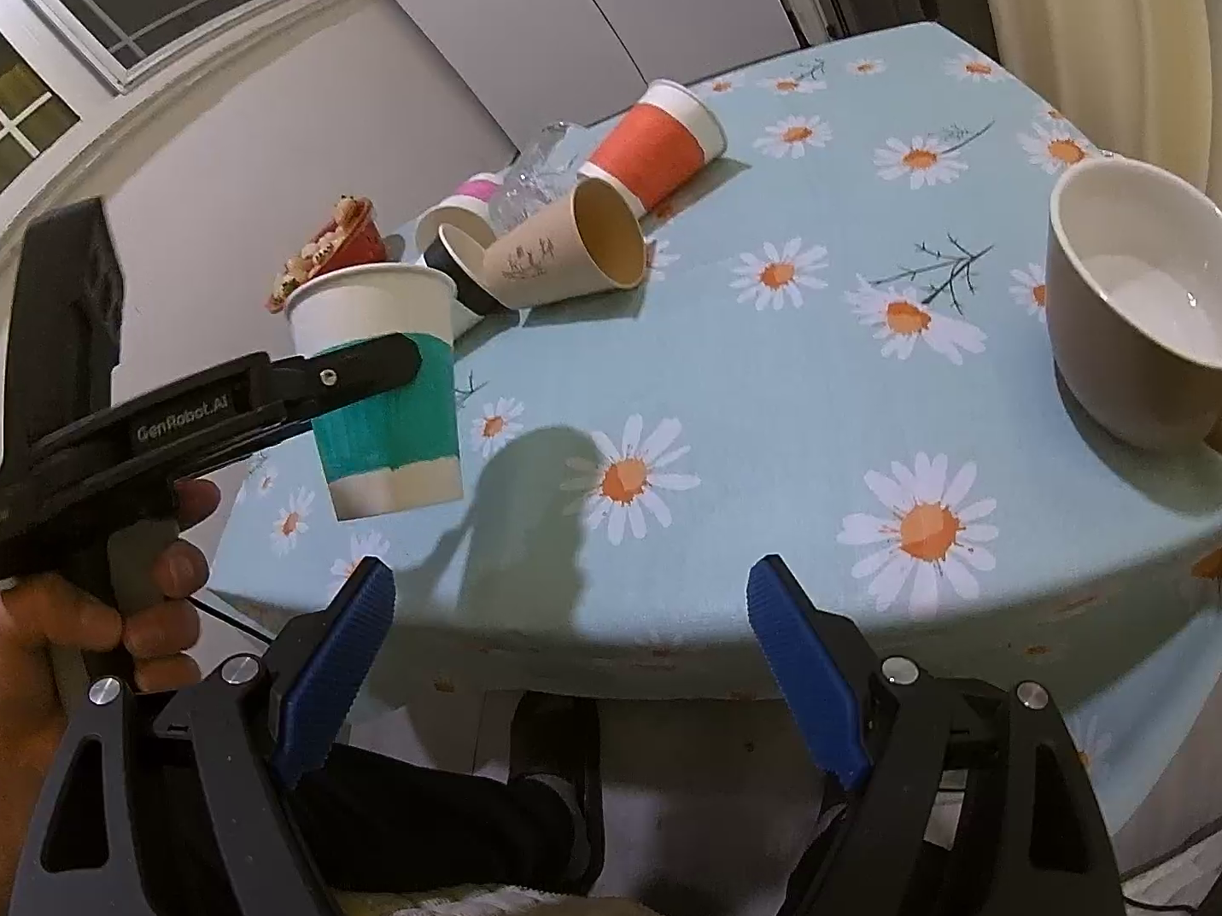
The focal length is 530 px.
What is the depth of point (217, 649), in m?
0.638
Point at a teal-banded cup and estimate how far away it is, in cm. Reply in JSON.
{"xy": [390, 449], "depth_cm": 18.0}
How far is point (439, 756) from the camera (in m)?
0.672
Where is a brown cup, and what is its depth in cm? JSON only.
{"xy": [575, 241], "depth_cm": 26.8}
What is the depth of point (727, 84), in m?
0.402
